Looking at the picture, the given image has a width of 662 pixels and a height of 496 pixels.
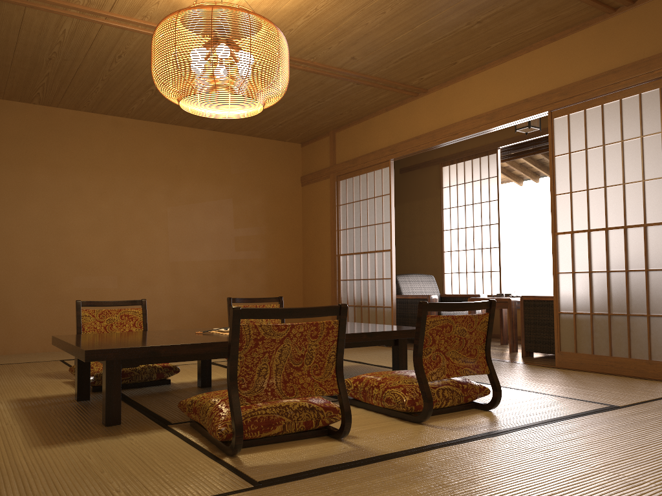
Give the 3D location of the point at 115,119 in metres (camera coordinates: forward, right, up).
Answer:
(6.21, -2.34, 1.52)

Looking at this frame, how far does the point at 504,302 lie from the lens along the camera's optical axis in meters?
5.40

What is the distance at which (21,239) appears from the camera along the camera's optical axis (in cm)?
566

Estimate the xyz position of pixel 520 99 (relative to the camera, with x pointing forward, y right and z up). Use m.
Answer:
(4.59, 1.51, 1.28)

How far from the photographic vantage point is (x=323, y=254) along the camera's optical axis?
699 cm

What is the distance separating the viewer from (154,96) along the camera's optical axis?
560 centimetres

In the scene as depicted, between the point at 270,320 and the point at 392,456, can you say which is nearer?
the point at 392,456

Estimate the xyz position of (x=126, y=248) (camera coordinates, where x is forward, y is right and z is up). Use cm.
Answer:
(621, -222, 12)

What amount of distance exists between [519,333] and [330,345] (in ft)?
15.9

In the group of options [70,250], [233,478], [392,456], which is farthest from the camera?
[70,250]

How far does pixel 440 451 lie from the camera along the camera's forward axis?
2119mm

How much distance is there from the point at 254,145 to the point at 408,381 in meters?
4.97

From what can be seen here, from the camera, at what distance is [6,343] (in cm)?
555

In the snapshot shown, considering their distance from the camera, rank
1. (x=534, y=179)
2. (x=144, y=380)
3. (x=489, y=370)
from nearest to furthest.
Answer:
1. (x=489, y=370)
2. (x=144, y=380)
3. (x=534, y=179)

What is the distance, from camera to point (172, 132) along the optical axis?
655 cm

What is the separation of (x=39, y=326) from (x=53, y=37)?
2866 mm

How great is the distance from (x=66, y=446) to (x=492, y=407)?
1885mm

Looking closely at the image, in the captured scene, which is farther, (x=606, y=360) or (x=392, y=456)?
(x=606, y=360)

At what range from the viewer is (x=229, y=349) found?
2087 millimetres

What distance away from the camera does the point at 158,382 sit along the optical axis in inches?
144

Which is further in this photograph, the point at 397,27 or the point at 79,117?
the point at 79,117

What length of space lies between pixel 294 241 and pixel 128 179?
7.07ft

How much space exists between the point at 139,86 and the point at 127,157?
1.15 meters
